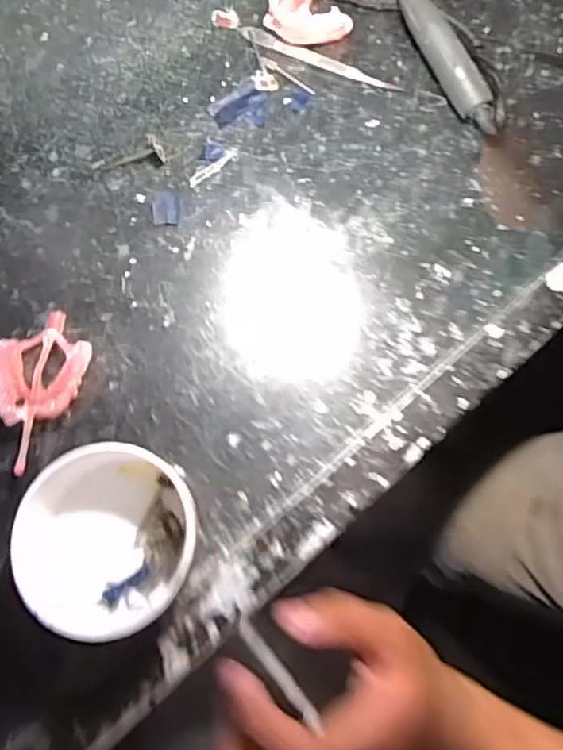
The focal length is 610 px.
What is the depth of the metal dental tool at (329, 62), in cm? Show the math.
Edge pixels: (238, 29), (391, 91)
Real span across the line of sight ≈ 13.2 cm
Apparent span = √((391 − 238)² + (91 − 29)²) = 165 px
Depth = focal length × real span / apparent span = 610 × 13.2 / 165 = 48.8 cm
